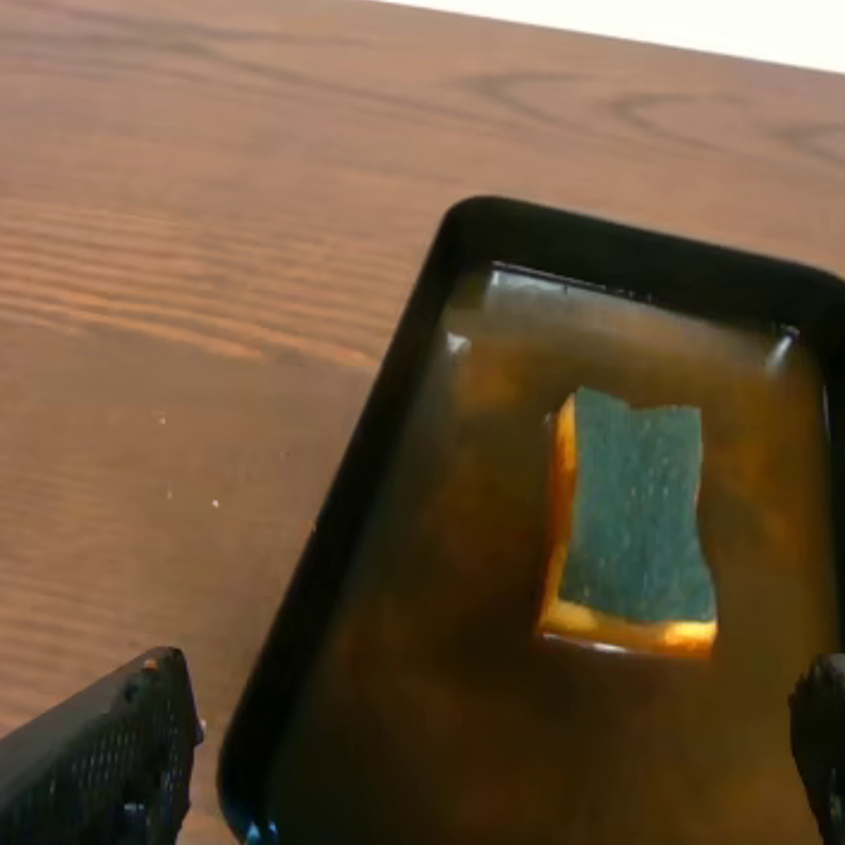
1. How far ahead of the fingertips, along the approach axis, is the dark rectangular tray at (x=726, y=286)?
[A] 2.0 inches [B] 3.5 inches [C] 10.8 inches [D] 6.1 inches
[C]
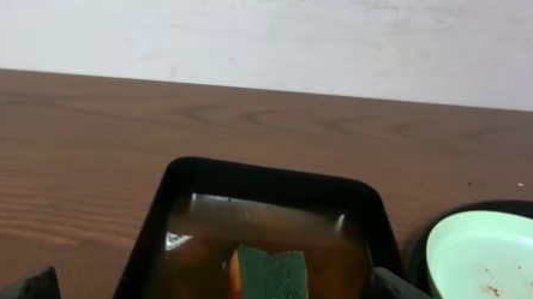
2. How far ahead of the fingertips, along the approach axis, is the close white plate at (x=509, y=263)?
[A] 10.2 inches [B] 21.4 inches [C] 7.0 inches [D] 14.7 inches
[C]
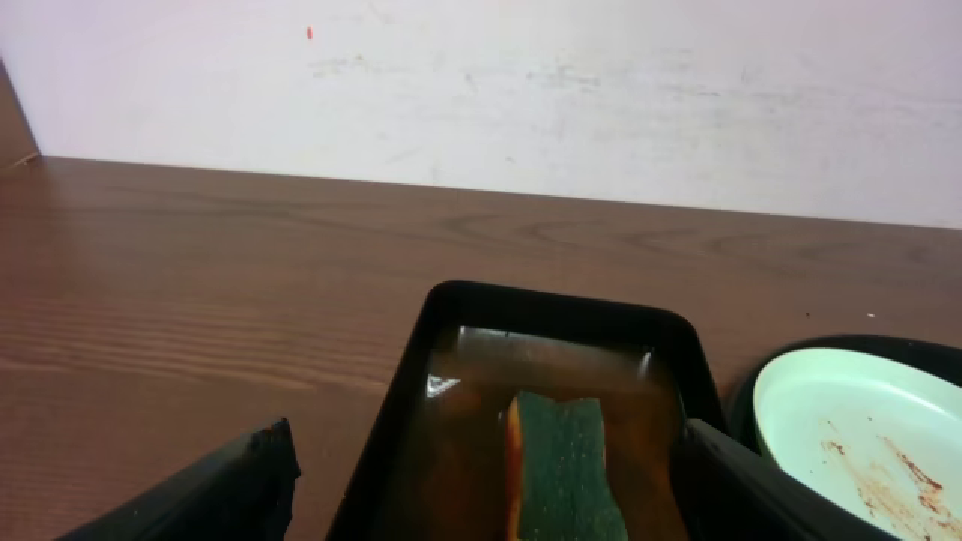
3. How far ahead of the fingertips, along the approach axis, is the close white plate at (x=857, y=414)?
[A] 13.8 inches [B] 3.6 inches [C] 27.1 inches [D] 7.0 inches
[D]
